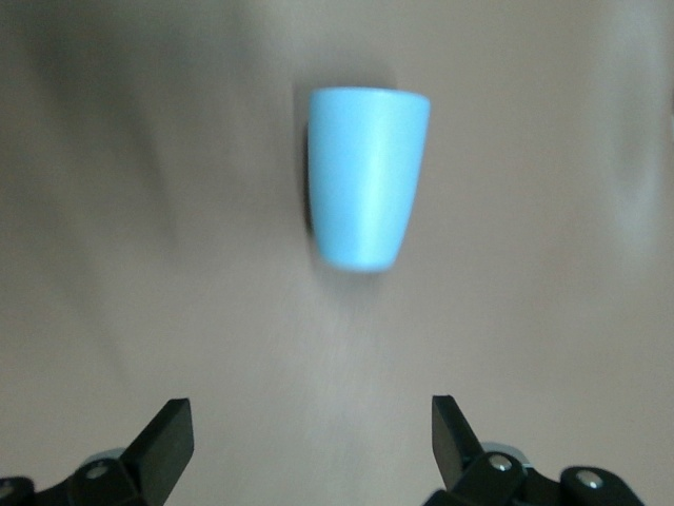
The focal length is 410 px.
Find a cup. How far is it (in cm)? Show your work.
Pixel: (365, 139)
Edges: (358, 269), (371, 89)
Span in pixels = sqrt((371 - 358)**2 + (269 - 89)**2) = 180 px
True span ~ 11.2 cm
Depth = focal length * true span / span in pixels = 410 * 11.2 / 180 = 25.5 cm
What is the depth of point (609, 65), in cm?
32.3
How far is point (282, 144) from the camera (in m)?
0.289
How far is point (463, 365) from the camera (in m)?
0.342
